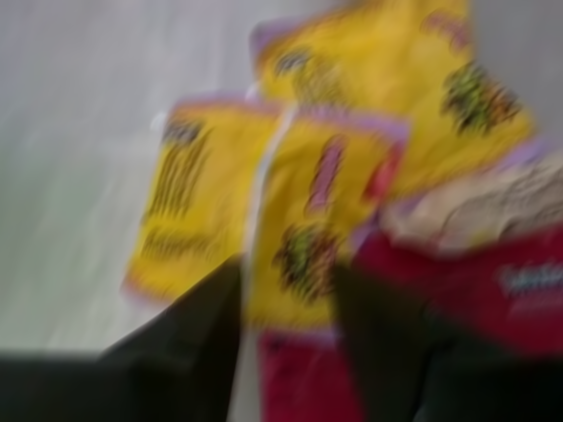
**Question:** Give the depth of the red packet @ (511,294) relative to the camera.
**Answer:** The red packet @ (511,294) sits about 11.2 cm away.

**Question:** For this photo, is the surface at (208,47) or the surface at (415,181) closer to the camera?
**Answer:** The surface at (415,181) is closest.

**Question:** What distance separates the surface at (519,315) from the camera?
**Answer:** Its depth is about 11.1 cm.

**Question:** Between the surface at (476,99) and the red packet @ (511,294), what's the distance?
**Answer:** About 6.1 cm apart.

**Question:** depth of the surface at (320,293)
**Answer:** The surface at (320,293) sits about 11.5 cm away.

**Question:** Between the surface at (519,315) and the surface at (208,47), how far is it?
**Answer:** Estimated: 14.1 cm.

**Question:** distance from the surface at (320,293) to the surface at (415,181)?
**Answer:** Straight line: 4.8 cm.

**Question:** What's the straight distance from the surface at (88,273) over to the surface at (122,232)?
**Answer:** They're about 1.8 cm apart.

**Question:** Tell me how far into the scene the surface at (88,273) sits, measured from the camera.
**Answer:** About 12.9 cm.

